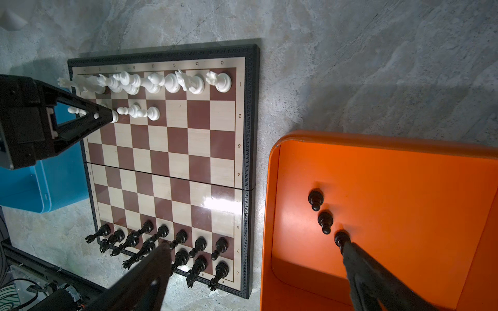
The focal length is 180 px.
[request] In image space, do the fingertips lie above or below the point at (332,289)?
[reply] The fingertips appear above the point at (332,289) in the image.
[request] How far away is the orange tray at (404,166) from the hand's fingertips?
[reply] Estimated at 6.2 in.
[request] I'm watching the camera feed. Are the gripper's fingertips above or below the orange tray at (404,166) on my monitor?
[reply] The gripper's fingertips appear below the orange tray at (404,166) in the image.
